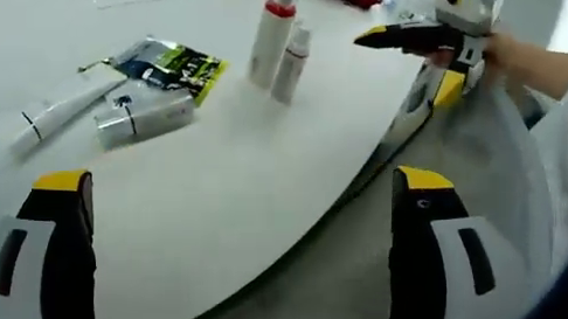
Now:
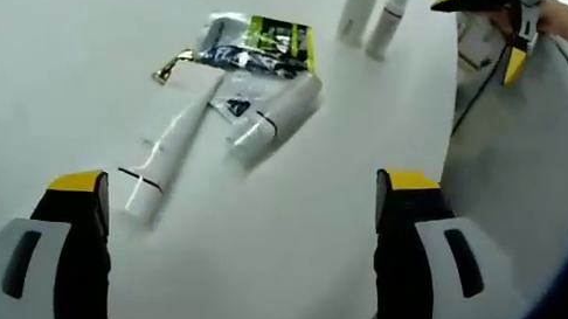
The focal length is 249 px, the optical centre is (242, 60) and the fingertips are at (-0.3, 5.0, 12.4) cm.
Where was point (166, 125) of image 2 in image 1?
[63, 98]
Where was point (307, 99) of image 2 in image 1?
[175, 111]
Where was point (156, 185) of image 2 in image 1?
[38, 132]
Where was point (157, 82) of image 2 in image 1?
[78, 74]
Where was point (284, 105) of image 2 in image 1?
[150, 108]
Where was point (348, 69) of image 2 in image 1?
[244, 103]
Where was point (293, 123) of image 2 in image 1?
[156, 127]
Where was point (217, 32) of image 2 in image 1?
[141, 50]
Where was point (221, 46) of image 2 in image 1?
[136, 60]
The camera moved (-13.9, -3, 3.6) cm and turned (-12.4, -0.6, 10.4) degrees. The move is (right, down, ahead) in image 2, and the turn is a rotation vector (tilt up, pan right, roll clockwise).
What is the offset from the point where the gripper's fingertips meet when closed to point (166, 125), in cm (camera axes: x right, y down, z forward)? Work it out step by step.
Same point in image 1: (63, 98)
Lens distortion: too large to triangulate
Depth by eye: about 21.8 cm
Right of the camera: about -7.1 cm
Down from the camera: about 6.0 cm
From the fingertips = (right, down, depth) - fingertips = (-7.1, 6.0, 21.8) - (-0.3, 5.0, 12.4) = (-6.8, 1.0, 9.4) cm
Between the fingers? no
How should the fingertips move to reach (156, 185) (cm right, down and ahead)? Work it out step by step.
Same point in image 1: (38, 132)
Lens distortion: too large to triangulate
Depth by eye: about 18.0 cm
Right of the camera: about -7.2 cm
Down from the camera: about 10.4 cm
From the fingertips = (right, down, depth) - fingertips = (-7.2, 10.4, 18.0) - (-0.3, 5.0, 12.4) = (-6.9, 5.4, 5.6) cm
Between the fingers? no
